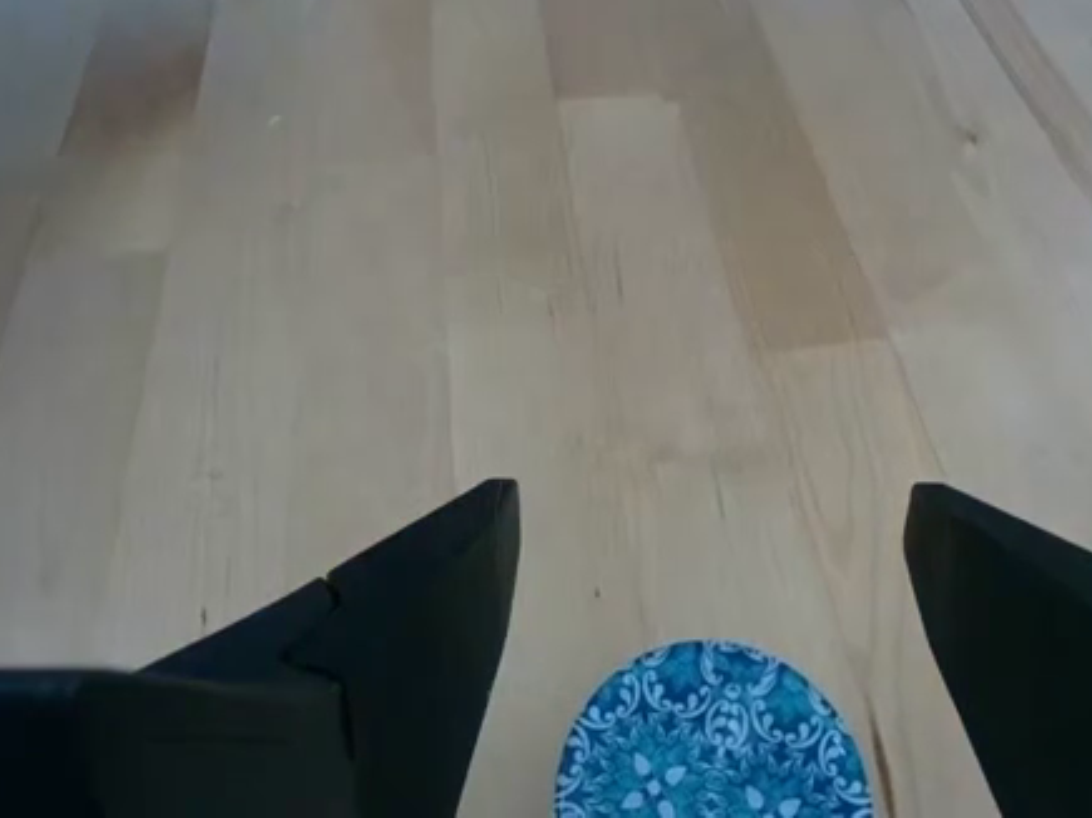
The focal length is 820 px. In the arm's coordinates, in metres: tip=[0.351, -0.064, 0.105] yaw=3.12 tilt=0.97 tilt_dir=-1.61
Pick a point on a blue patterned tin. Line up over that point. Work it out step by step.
Blue patterned tin: pixel (704, 731)
Spot straight below the gripper: (676, 675)
Gap right in the image ~ 0.006 m
Gap up in the image ~ -0.011 m
Image right, in the arm's axes = (cos(yaw), sin(yaw)) = (cos(3.12), sin(3.12)) = (-1.000, 0.022)
Image up, in the arm's axes = (-sin(yaw), cos(yaw)) = (-0.022, -1.000)
Move = gap right * image right + gap up * image up = 0.006 * (-1.000, 0.022) + (-0.011) * (-0.022, -1.000) = (-0.006, 0.011) m
Goal = tip + move = (0.351, -0.064) + (-0.006, 0.011) = (0.345, -0.053) m
Distance to move = sqrt((-0.006)**2 + 0.011**2) = 0.013 m
Lined up to begin with (within 0.02 m)? 0.013 < 0.02, so yes
